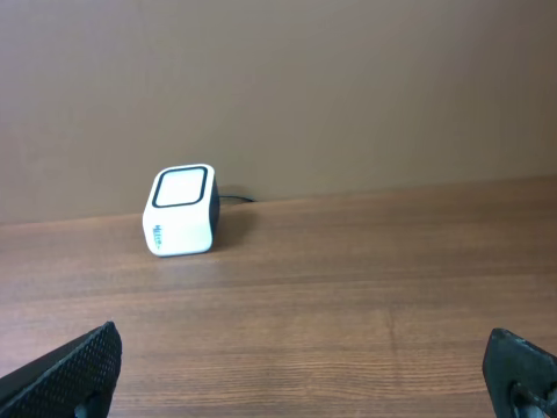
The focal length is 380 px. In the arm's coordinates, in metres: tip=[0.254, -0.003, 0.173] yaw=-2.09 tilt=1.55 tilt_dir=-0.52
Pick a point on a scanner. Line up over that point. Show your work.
Scanner: at (182, 209)
Going straight down, the gripper lands: below the picture
Gap right in the picture ≈ -0.173 m
Gap up in the picture ≈ 0.372 m
Picture right, in the arm's axes = (cos(yaw), sin(yaw)) = (cos(-2.09), sin(-2.09)) = (-0.496, -0.868)
Picture up, in the arm's axes = (-sin(yaw), cos(yaw)) = (0.868, -0.496)
Move = gap right * picture right + gap up * picture up = -0.173 * (-0.496, -0.868) + 0.372 * (0.868, -0.496) = (0.409, -0.034) m
Target = tip + move = (0.254, -0.003) + (0.409, -0.034) = (0.663, -0.037) m
Distance to move = sqrt(0.409^2 + (-0.034)^2) = 0.410 m
Already lined up (within 0.02 m)? 0.410 >= 0.02, so no
